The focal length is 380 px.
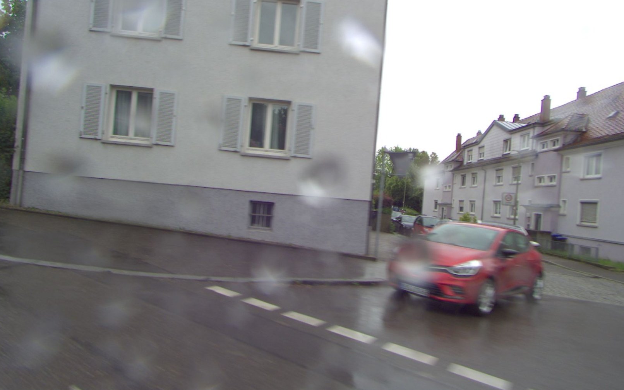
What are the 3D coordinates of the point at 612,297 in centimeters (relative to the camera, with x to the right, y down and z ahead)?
(813, 267, 1011)

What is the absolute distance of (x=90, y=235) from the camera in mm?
8159

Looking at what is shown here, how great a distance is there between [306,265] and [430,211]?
44.1 metres

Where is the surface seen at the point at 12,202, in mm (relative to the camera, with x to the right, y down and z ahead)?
(-7877, 194, 10254)

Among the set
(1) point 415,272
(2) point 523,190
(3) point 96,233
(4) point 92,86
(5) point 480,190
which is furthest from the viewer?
(5) point 480,190

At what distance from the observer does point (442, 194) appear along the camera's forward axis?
47.0 m

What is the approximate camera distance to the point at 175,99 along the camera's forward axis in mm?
10292

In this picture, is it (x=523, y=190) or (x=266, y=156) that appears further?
(x=523, y=190)

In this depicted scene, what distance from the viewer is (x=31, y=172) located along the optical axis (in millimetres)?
10272

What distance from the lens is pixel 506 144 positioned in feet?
111

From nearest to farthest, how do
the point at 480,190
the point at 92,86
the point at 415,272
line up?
1. the point at 415,272
2. the point at 92,86
3. the point at 480,190

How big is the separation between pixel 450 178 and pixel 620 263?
1095 inches

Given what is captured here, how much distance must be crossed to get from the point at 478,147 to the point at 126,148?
36679 millimetres

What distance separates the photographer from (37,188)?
33.7 ft

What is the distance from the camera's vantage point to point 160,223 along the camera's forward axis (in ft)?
33.8

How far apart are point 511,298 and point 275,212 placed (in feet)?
19.7

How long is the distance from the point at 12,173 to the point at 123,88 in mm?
3813

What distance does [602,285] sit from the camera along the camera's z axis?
12.3 m

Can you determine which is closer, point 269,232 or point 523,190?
point 269,232

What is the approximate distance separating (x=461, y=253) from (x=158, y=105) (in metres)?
8.35

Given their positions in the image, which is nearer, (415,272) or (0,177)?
(415,272)

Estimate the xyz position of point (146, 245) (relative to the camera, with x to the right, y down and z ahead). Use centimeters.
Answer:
(-344, 101, 803)

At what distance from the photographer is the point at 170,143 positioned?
10288 millimetres
